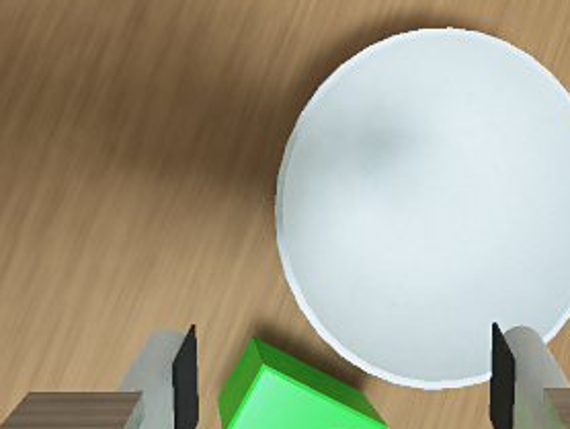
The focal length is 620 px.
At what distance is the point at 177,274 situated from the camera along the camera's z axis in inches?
11.64

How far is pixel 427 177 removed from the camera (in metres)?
0.306

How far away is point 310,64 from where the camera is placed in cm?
29.4

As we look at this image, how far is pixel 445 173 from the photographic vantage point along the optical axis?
1.009 feet

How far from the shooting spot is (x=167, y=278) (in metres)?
0.295

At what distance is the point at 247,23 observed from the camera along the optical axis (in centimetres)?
28.7

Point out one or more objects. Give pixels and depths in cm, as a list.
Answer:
- bowl (437,206): 30.9 cm
- block (290,403): 26.8 cm
